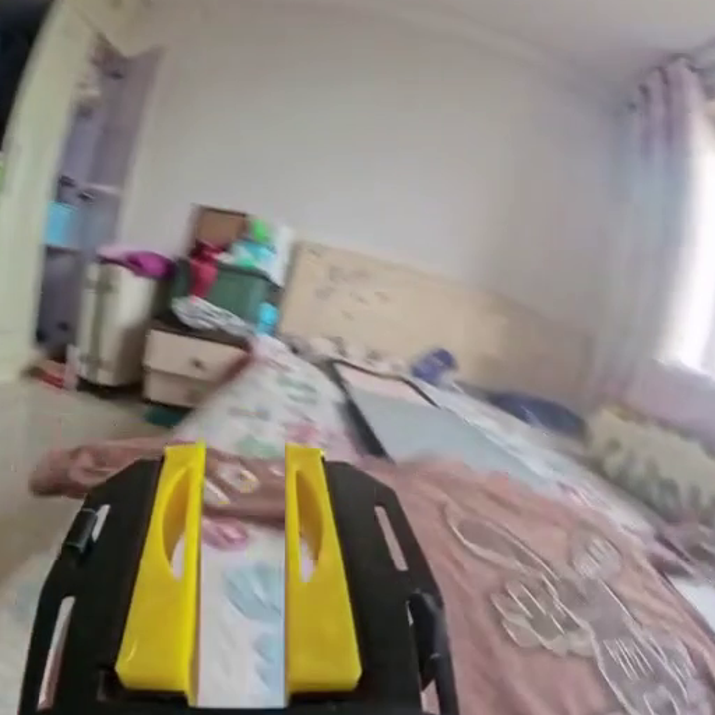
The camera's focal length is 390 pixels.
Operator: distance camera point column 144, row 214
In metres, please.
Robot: 2.33 metres
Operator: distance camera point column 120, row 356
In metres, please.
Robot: 2.04 metres
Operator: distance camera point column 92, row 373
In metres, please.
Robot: 2.01 metres
